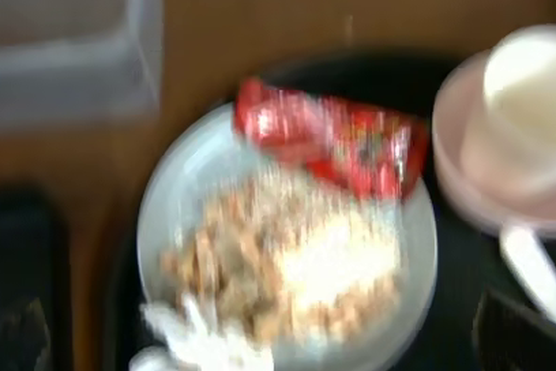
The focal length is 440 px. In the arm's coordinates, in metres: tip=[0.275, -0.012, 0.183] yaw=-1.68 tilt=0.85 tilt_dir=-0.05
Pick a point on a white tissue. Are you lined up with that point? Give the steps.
White tissue: pixel (210, 367)
Where the gripper would land, going straight down: (281, 334)
Error right in the image ≈ -0.035 m
Error up in the image ≈ -0.017 m
Image right, in the arm's axes = (cos(yaw), sin(yaw)) = (cos(-1.68), sin(-1.68)) = (-0.109, -0.994)
Image up, in the arm's axes = (-sin(yaw), cos(yaw)) = (0.994, -0.109)
Move = error right × image right + error up × image up = -0.035 × (-0.109, -0.994) + (-0.017) × (0.994, -0.109) = (-0.013, 0.037) m
New position = tip + move = (0.275, -0.012) + (-0.013, 0.037) = (0.262, 0.025) m
Distance to move = √((-0.013)² + 0.037²) = 0.039 m
Lined up (within 0.02 m)? 0.039 ≥ 0.02, so no
